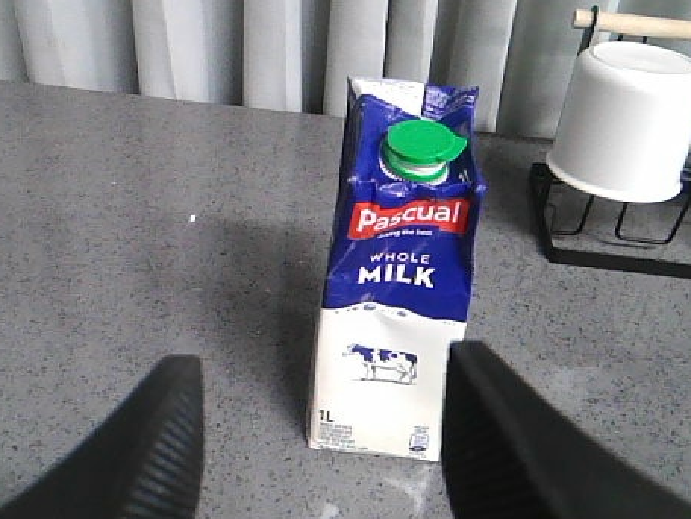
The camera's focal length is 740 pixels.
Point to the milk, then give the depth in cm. [399, 287], 36 cm
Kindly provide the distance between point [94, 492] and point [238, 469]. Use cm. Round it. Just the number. 35
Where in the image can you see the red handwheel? not in this picture
